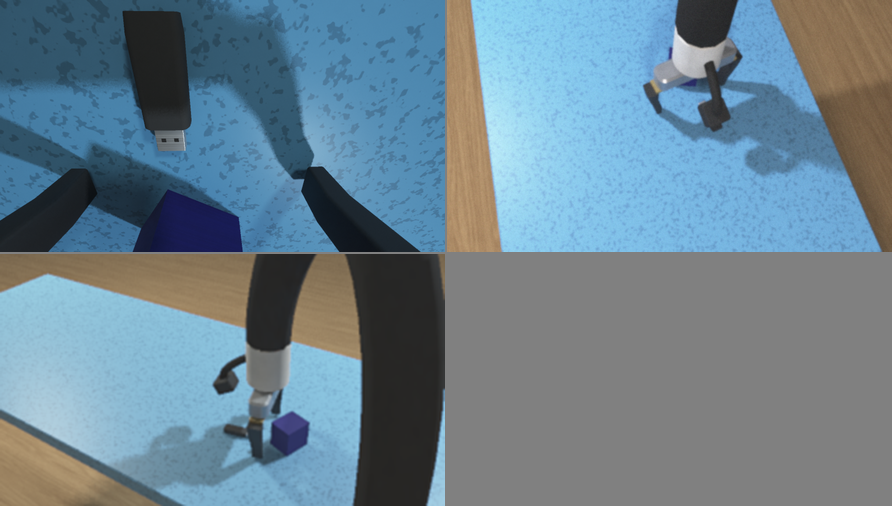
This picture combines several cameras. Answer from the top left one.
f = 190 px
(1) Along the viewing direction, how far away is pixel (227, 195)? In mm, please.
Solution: 106 millimeters
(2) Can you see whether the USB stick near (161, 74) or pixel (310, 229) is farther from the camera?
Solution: pixel (310, 229)
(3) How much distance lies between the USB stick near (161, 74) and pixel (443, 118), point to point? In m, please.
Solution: 0.126 meters
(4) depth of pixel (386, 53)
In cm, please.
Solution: 7.2 centimeters
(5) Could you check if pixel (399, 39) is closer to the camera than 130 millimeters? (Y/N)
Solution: Y
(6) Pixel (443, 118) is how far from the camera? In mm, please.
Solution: 86 millimeters
